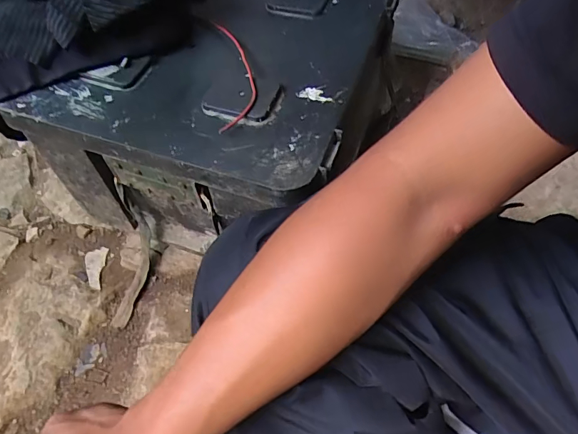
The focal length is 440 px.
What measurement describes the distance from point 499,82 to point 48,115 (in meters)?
0.409

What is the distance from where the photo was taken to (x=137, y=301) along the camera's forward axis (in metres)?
0.574

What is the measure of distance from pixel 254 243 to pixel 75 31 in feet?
0.947

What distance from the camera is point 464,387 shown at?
1.081 feet

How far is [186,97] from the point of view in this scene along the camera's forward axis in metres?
0.443

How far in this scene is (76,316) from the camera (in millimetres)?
555

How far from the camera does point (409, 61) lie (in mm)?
775

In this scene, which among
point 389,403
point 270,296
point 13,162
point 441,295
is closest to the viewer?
point 270,296

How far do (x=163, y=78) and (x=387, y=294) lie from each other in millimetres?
330

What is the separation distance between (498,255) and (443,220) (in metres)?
0.139

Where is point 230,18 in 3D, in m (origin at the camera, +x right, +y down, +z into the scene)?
(-0.070, -0.237, 0.520)

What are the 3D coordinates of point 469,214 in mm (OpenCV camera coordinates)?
(106, -1, 254)

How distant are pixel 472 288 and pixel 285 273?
17.7cm

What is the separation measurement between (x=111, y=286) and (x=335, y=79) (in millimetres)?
397

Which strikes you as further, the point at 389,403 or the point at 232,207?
the point at 232,207

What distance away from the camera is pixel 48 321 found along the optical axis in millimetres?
547

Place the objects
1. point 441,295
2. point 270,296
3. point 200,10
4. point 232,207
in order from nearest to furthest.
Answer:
point 270,296 < point 441,295 < point 232,207 < point 200,10

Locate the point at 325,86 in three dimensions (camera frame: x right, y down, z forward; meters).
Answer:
(0.037, -0.133, 0.444)

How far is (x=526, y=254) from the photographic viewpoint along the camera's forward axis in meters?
0.365

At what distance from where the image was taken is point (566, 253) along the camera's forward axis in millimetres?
365

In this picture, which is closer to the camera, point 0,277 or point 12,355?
point 12,355

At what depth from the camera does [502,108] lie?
0.215 meters

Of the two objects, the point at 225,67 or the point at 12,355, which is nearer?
the point at 225,67
